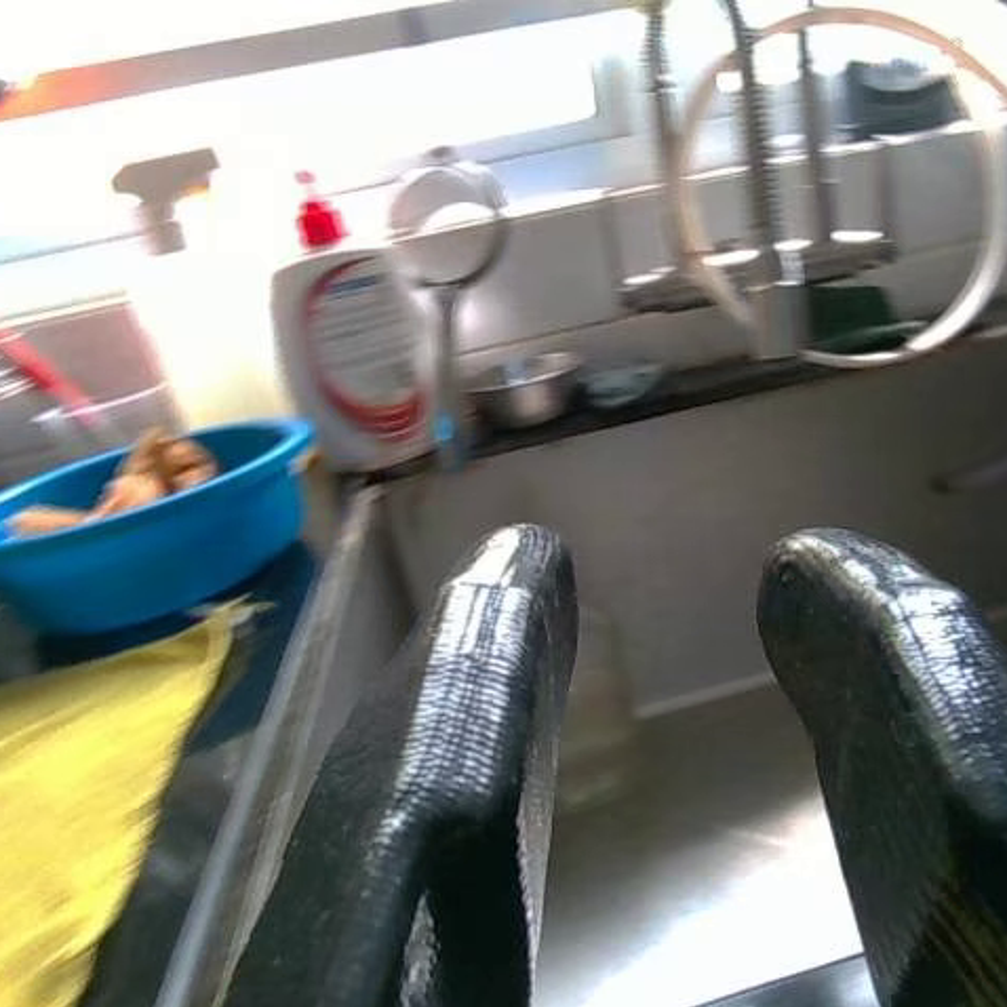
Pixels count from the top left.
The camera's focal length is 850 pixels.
Query: Give the true size of the plastic bottle seen at [350, 327] along its longest axis. Give it in cm. No need to be exact. Just the number.
Result: 16
Query: Could you tell me the width of the plastic bottle seen at [350, 327], in cm? No need to be exact. Just the number.
Result: 9
Query: Guess how far the plastic bottle seen at [350, 327] is from the lens. Give it in cm. No need to be exact. Just the number.
Result: 50
